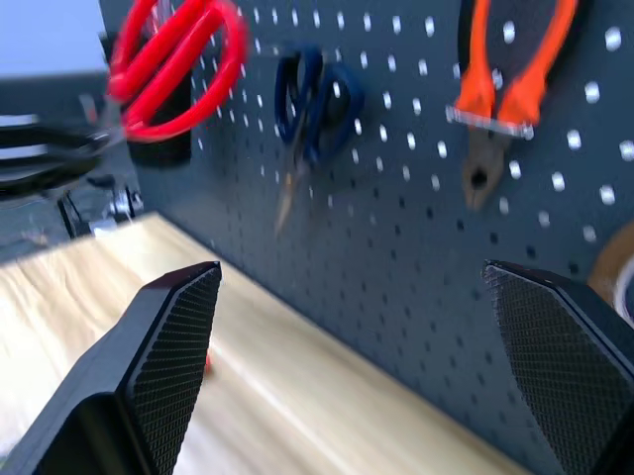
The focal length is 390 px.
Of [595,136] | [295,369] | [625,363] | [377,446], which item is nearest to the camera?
[625,363]

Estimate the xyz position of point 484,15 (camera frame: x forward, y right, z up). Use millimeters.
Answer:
(192, 86, 111)

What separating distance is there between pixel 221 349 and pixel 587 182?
339 millimetres

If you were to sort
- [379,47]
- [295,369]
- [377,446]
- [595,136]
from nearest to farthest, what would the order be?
[595,136]
[379,47]
[377,446]
[295,369]

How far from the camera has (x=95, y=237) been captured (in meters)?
0.582

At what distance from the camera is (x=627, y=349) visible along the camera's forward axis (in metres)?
0.063

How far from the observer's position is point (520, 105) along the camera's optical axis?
192 mm

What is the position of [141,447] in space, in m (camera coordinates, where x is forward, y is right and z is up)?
(0.063, -0.028, -0.034)

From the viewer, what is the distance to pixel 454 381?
316mm

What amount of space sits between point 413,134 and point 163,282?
0.207 meters

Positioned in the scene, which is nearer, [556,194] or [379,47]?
[556,194]

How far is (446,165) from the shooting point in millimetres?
241

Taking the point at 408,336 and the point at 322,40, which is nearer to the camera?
the point at 322,40

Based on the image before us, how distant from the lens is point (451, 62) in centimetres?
21.9

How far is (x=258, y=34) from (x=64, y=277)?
397mm

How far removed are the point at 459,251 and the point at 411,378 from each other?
0.148 metres

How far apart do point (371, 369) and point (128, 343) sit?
1.112 feet

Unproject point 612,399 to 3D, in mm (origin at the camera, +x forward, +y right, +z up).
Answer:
(62, 48, -26)

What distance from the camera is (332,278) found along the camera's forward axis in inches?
14.66

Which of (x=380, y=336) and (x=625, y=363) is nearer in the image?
(x=625, y=363)

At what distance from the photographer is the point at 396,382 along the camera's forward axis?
1.183ft

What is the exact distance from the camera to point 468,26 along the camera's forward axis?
0.199 meters

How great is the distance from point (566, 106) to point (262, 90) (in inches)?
9.14
